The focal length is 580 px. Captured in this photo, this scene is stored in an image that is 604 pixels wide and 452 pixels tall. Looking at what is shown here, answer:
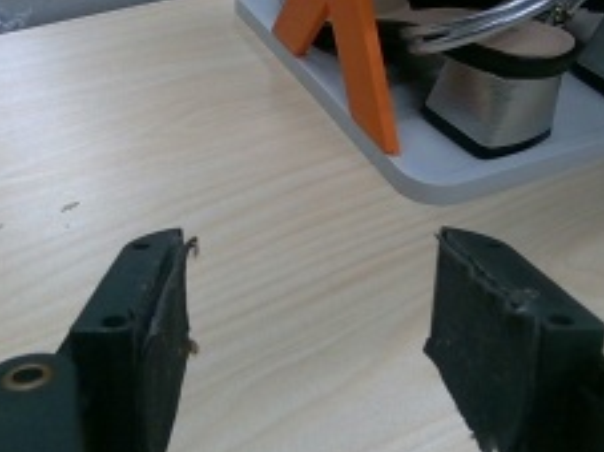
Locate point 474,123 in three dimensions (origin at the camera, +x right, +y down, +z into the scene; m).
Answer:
(0.084, -0.050, 0.287)

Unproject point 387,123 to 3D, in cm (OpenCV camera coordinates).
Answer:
(4.1, -4.9, 28.3)

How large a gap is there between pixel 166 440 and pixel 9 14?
2106mm

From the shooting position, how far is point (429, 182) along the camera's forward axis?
27.2 cm

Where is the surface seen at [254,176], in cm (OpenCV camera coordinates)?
(-2.4, -2.5, 28.8)

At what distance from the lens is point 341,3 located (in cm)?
28.4

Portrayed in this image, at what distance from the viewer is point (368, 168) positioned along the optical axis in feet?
0.973

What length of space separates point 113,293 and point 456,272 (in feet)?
0.175

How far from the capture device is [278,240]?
25.6 centimetres

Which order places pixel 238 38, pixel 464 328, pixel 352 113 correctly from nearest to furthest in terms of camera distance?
pixel 464 328, pixel 352 113, pixel 238 38

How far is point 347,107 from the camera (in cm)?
31.4

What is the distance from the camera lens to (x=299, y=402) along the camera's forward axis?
0.200 metres

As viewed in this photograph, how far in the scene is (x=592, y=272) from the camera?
0.252m

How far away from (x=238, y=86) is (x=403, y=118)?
103mm

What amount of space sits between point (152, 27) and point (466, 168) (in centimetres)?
24.8

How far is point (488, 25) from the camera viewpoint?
0.235m

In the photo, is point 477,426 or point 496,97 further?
point 496,97

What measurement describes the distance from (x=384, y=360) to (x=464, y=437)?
0.037 metres

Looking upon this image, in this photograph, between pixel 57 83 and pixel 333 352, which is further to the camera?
pixel 57 83

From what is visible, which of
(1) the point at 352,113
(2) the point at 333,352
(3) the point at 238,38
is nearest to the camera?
(2) the point at 333,352

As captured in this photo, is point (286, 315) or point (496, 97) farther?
point (496, 97)

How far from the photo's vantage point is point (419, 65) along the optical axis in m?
0.356
